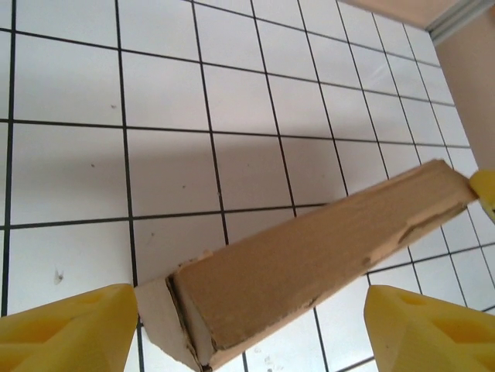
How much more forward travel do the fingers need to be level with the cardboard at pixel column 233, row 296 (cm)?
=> 3.8 cm
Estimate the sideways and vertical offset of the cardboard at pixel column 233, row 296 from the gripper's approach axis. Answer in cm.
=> left by 0.8 cm / down by 3.8 cm
